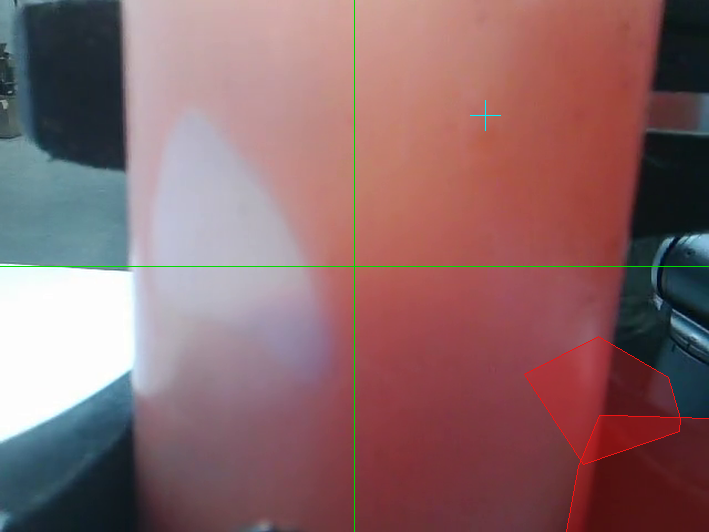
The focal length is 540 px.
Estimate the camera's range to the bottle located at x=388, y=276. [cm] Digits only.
6.2
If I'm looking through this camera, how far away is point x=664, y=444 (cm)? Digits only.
7.4
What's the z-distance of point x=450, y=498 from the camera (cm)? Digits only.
6.9
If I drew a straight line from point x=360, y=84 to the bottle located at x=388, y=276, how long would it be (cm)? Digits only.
2.1
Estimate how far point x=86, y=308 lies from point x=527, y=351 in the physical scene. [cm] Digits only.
51.7
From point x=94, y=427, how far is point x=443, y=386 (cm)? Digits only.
4.9
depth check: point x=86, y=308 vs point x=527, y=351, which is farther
point x=86, y=308
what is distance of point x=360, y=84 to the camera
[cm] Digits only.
5.8
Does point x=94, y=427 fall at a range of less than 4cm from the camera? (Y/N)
N.
